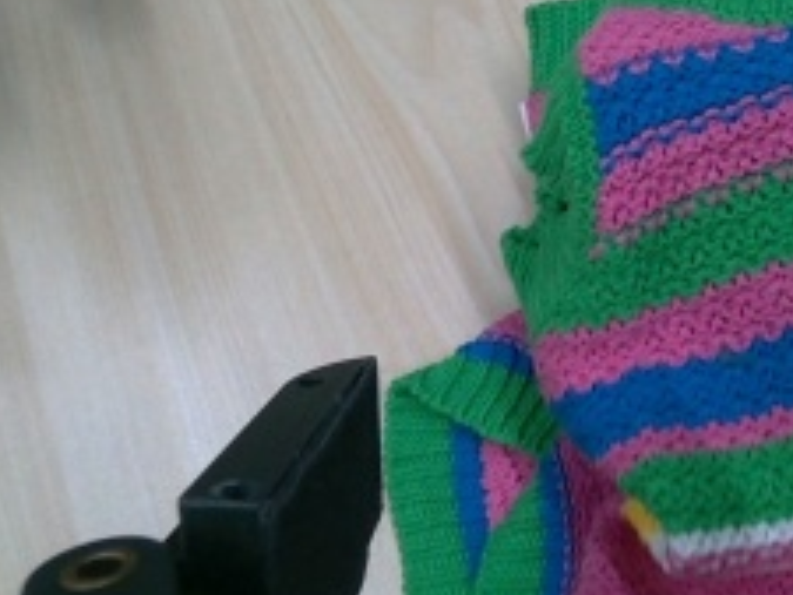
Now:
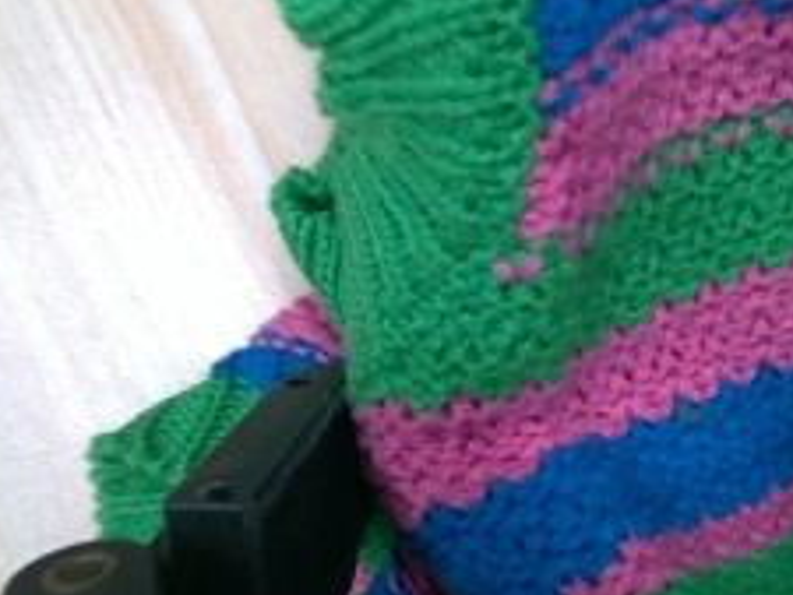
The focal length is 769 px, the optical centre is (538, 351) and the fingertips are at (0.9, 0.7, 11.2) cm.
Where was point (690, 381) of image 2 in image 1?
[733, 336]
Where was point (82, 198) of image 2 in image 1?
[377, 262]
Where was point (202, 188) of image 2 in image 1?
[446, 257]
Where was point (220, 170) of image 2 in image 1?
[457, 249]
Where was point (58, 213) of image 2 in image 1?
[361, 269]
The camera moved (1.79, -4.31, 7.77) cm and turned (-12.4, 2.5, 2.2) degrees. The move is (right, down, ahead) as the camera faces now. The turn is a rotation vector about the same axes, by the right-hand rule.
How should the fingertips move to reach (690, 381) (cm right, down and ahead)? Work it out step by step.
Same point in image 1: (733, 336)
Lens distortion: small
With the camera's turn undone = (733, 336) rotated by (12.4, -2.5, -2.2) degrees = (699, 160)
Disparity in y = 160 - 381 = -221 px
Pixels from centre = 160 - 351 = -191 px
Depth = (focal length * move down - pixels from centre * move ahead) / disparity = (769 * (-4.31) - (-191) * 7.77) / (-221) = (-3314.39 - (-1484.07)) / (-221) = -1830.32 / (-221) = 8.3 cm
Right of the camera = (x - centre x) * depth / focal length = (690 - 538) * 8.3 / 769 = 1.6 cm
Down from the camera = (y - centre y) * depth / focal length = (381 - 351) * 8.3 / 769 = 0.3 cm
From the fingertips = (right, down, depth) - fingertips = (1.6, 0.3, 8.3) - (0.9, 0.7, 11.2) = (0.7, -0.4, -2.9) cm
Between the fingers? maybe
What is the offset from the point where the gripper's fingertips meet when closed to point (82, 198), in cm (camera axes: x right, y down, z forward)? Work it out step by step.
Same point in image 1: (377, 262)
Lens distortion: small
With the camera's turn undone = (377, 262) rotated by (12.4, -2.5, -2.2) degrees = (326, 92)
Disparity in x = 326 - 82 = 244 px
Pixels from centre = 326 - 538 = -212 px
Depth = (focal length * move right - pixels from centre * move ahead) / disparity = (769 * 1.79 - (-212) * 7.77) / 244 = (1376.51 - (-1647.24)) / 244 = 3023.75 / 244 = 12.4 cm
Right of the camera = (x - centre x) * depth / focal length = (82 - 538) * 12.4 / 769 = -7.4 cm
Down from the camera = (y - centre y) * depth / focal length = (198 - 351) * 12.4 / 769 = -2.5 cm
From the fingertips = (right, down, depth) - fingertips = (-7.4, -2.5, 12.4) - (0.9, 0.7, 11.2) = (-8.3, -3.2, 1.2) cm
Between the fingers? no
